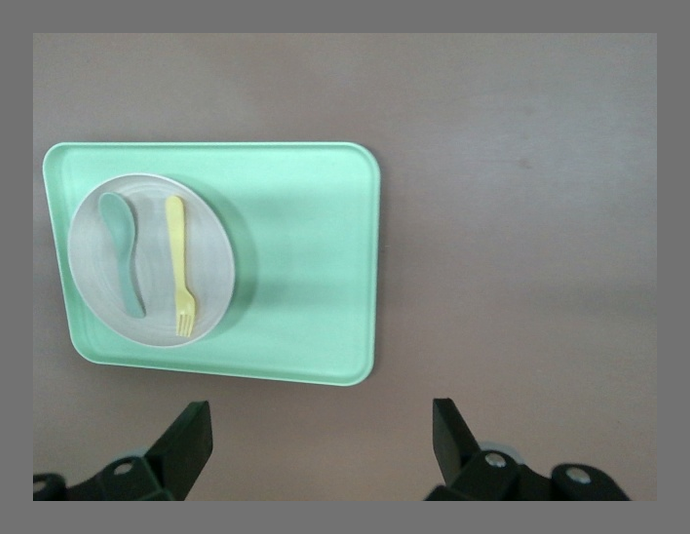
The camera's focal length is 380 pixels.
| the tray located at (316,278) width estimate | 11 in |
